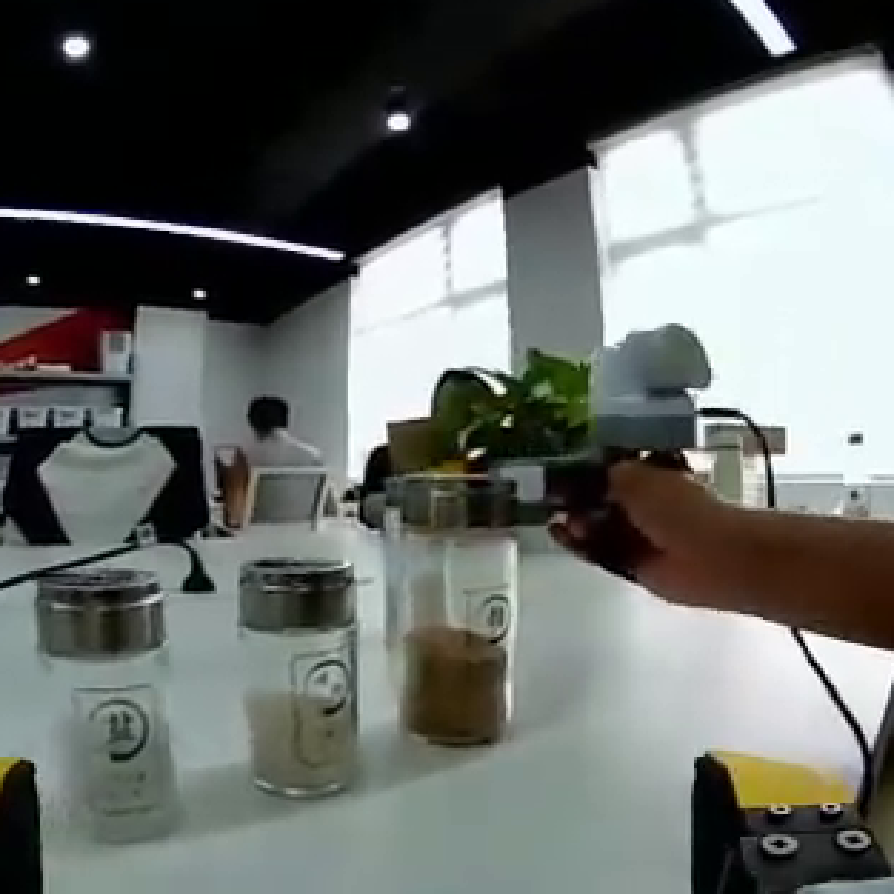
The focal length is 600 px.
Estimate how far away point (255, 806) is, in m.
0.20
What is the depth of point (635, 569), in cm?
31.8
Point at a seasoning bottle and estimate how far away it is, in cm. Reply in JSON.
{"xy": [298, 604], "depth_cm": 20.9}
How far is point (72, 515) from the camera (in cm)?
117.1
